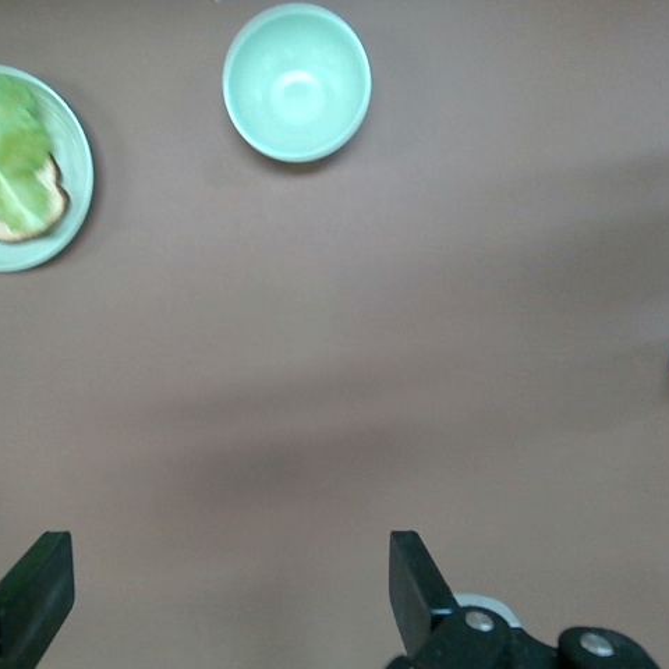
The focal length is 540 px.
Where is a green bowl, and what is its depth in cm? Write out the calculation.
Position in the image: (297, 68)
Endpoints: (229, 116), (363, 49)
Size in pixels = sqrt((363 - 229)^2 + (116 - 49)^2) = 150 px
Physical size: about 13.8 cm
Distance = focal length * physical size / size in pixels = 540 * 13.8 / 150 = 49.7 cm
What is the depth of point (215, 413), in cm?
59.8
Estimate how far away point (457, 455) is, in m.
0.59
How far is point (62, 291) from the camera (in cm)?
58.4
